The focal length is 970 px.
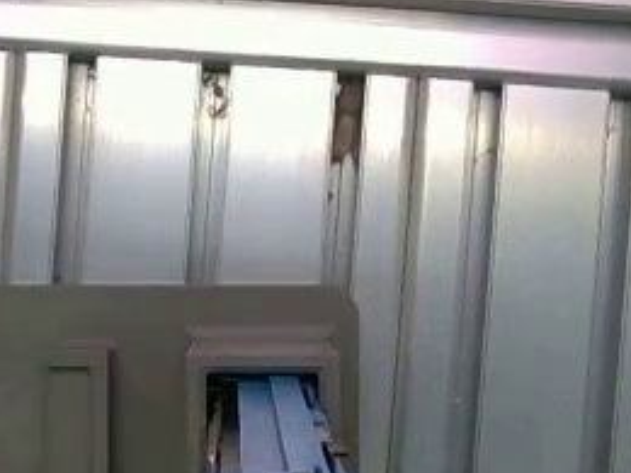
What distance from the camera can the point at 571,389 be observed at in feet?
0.958

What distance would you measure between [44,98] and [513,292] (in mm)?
150

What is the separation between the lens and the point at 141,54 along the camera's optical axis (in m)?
0.283

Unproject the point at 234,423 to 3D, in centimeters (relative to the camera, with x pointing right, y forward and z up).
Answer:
(-1.9, 22.3, -4.3)

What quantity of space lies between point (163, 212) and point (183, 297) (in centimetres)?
2.7

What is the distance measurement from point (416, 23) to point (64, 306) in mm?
133

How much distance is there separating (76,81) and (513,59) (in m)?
0.130

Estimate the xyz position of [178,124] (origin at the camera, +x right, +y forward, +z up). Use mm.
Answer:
(-41, 284, 33)

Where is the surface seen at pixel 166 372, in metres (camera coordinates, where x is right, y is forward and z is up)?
(-0.043, 0.273, -0.039)

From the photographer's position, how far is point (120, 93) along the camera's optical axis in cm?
28.3

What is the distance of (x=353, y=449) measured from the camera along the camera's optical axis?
282 millimetres

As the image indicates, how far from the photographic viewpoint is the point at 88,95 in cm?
28.5

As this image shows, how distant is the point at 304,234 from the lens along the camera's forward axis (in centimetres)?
28.6

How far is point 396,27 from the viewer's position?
0.288 metres

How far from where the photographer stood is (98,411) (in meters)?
0.265

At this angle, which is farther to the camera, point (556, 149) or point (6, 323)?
point (556, 149)

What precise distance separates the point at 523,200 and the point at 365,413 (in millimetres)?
78

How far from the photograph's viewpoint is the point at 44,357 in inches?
10.67

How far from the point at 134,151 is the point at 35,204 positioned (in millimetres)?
34
